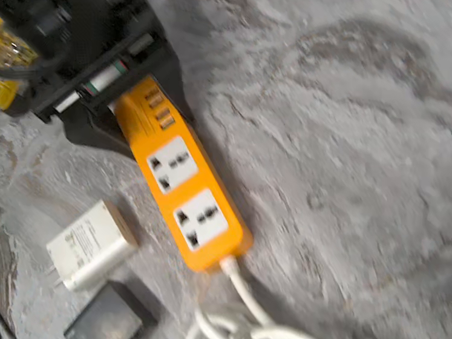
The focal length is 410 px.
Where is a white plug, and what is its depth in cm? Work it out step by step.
Position in the image: (94, 244)
Edge pixels: (58, 272), (123, 221)
Size in the image = √((123 − 58)² + (272 − 221)²) = 83 px
True size ≈ 6.3 cm
Depth = focal length × true size ÷ size in the image = 410 × 6.3 ÷ 83 = 31.1 cm
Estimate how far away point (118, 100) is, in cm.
34.2
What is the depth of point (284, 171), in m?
0.338
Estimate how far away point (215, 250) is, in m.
0.298
